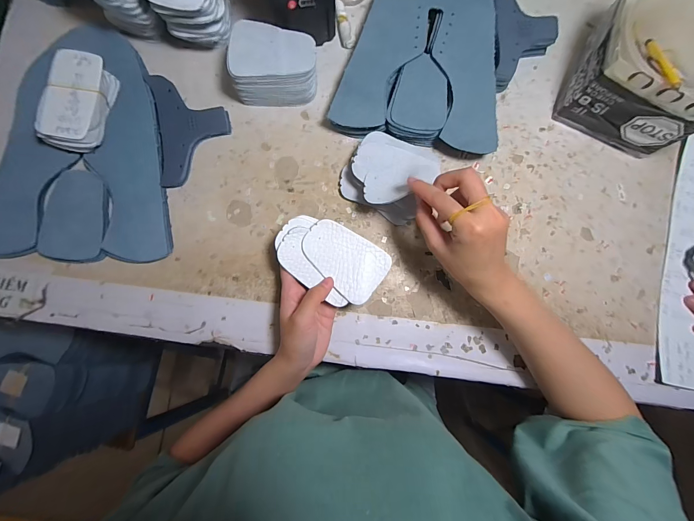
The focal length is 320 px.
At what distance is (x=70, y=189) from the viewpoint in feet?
1.250

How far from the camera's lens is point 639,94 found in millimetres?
324

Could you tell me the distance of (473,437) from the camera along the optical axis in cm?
113.4

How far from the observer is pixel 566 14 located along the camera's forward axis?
0.428 meters

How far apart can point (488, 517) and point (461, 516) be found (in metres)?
0.022

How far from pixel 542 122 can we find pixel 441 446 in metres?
0.401

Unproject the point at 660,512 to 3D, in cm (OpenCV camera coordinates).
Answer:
(23.2, 18.6, 23.7)

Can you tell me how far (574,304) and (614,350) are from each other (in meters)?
0.069

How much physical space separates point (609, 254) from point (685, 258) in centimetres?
8.8

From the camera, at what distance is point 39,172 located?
0.379 m

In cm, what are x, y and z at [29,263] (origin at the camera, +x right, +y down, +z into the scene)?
(-38.0, 0.3, 38.2)

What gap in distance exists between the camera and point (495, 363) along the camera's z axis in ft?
1.242

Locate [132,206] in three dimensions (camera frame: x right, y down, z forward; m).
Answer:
(-0.258, -0.065, 0.383)

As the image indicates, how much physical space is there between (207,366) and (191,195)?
3.267 feet

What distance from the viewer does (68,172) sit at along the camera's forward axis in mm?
384

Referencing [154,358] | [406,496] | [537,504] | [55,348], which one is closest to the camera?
[406,496]

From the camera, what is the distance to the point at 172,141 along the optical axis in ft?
1.285

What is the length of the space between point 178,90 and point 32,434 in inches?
20.48

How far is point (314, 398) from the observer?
1.223ft

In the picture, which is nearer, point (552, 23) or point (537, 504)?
point (537, 504)

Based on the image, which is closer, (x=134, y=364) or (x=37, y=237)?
(x=37, y=237)

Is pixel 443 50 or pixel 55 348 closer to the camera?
pixel 443 50

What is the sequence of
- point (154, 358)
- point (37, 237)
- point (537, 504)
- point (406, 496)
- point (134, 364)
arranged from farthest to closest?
point (154, 358)
point (134, 364)
point (37, 237)
point (537, 504)
point (406, 496)
